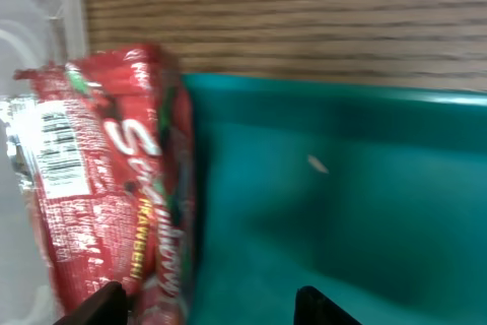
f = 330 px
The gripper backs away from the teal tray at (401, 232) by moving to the left.
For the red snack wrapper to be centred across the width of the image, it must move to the right.
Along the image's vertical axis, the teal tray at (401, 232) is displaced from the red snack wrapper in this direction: down.
